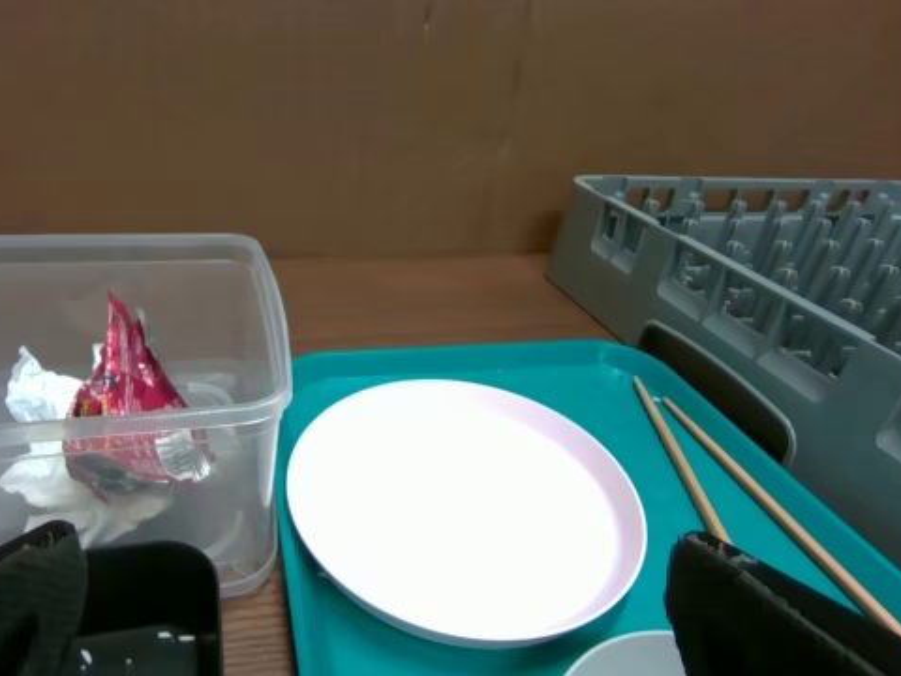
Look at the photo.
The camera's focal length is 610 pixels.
How much left-right adjustment before the fingers are lined up with the chopstick at (793, 526) (inches)?
Answer: 9.1 inches to the right
Tell me how much farther the gripper must advance to line up with the chopstick at (793, 526). [inches]
Answer: 7.3 inches
